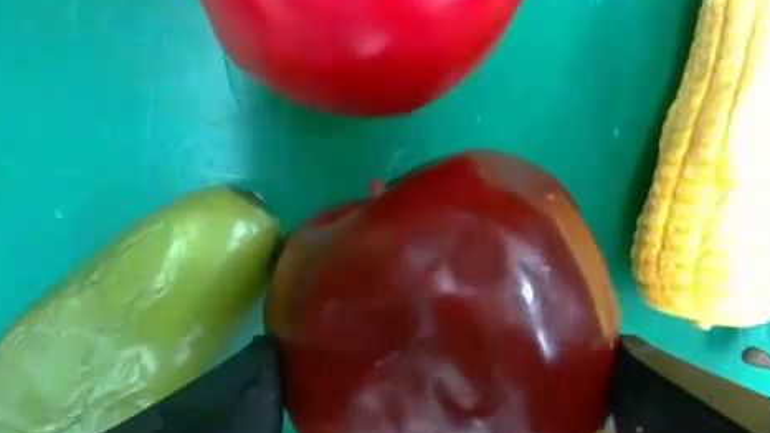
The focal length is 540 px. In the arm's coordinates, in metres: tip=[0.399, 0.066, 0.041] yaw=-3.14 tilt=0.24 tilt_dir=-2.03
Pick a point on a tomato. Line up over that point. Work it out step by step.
Tomato: pixel (362, 47)
Going straight down, the gripper lands at: (462, 365)
Error right in the image ≈ -0.020 m
Error up in the image ≈ 0.057 m
Image right, in the arm's axes = (cos(yaw), sin(yaw)) = (cos(-3.14), sin(-3.14)) = (-1.000, -0.002)
Image up, in the arm's axes = (-sin(yaw), cos(yaw)) = (0.002, -1.000)
Move = error right × image right + error up × image up = -0.020 × (-1.000, -0.002) + 0.057 × (0.002, -1.000) = (0.020, -0.057) m
New position = tip + move = (0.399, 0.066) + (0.020, -0.057) = (0.419, 0.009) m
Distance to move = √(0.020² + (-0.057)²) = 0.060 m
Lined up to begin with (within 0.02 m)? 0.060 ≥ 0.02, so no
